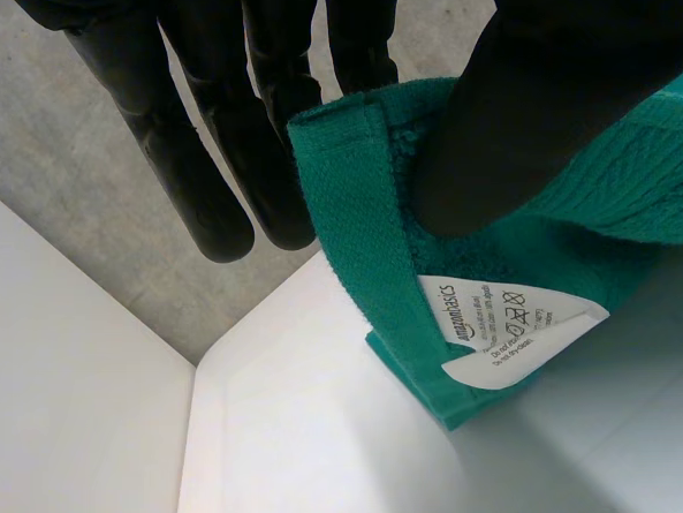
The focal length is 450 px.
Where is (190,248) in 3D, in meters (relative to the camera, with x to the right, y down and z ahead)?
(-0.232, -0.013, 0.695)

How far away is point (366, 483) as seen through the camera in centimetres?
30.6

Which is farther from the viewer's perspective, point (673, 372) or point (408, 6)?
point (408, 6)

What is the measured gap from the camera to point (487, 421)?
27.5 cm

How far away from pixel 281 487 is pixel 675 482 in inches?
10.77

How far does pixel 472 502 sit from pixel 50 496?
32.9cm

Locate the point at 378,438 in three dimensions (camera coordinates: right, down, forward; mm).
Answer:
(27, 133, 331)

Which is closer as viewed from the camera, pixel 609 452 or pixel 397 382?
pixel 609 452

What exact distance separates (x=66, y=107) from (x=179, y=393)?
418mm

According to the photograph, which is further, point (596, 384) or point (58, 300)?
point (58, 300)

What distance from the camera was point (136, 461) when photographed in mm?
462

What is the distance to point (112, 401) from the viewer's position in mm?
503

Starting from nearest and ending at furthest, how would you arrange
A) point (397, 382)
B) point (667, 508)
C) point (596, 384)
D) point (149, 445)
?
point (667, 508) < point (596, 384) < point (397, 382) < point (149, 445)

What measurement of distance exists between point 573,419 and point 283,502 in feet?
0.741

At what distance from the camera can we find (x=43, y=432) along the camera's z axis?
39.9cm

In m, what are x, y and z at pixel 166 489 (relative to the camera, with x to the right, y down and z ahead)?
(-0.180, 0.240, 0.464)

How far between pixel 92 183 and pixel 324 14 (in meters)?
0.410

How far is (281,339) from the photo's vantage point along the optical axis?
57.9 centimetres

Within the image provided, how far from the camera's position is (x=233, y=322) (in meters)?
0.742

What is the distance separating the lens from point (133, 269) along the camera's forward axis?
68.4cm

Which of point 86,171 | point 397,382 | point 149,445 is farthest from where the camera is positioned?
point 86,171

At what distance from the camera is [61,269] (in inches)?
24.28

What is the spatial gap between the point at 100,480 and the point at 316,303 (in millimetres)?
296
